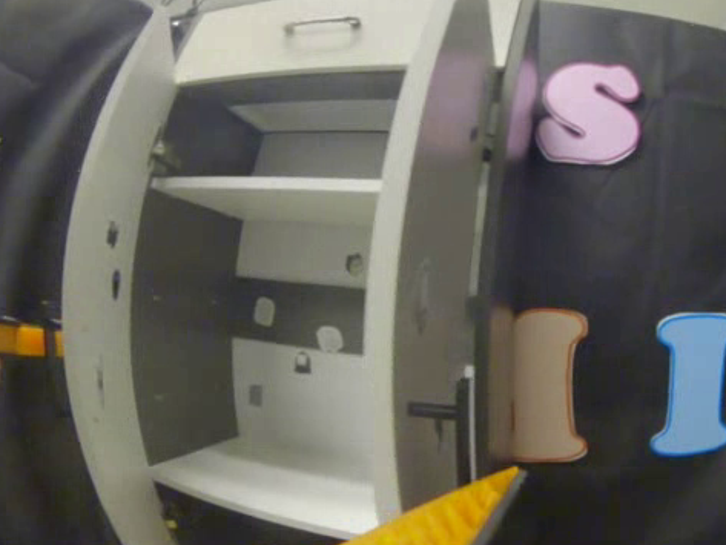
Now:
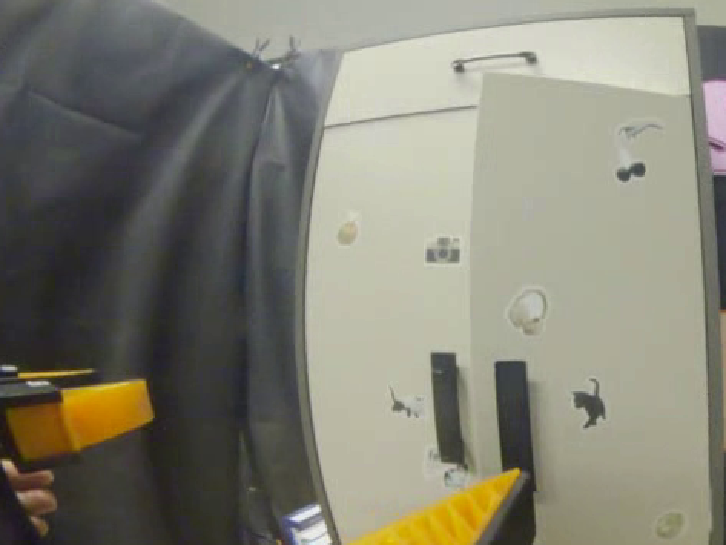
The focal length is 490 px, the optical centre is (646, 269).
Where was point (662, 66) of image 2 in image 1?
[498, 38]
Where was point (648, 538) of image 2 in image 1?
out of view
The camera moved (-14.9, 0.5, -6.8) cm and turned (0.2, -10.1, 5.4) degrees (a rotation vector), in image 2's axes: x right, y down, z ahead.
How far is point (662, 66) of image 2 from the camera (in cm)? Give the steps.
In image 1: (498, 38)
Lens distortion: too large to triangulate
Estimated depth ≈ 59.9 cm
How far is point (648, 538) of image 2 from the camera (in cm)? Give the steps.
In image 1: out of view, so can't triangulate
Estimated depth ≈ 49.7 cm
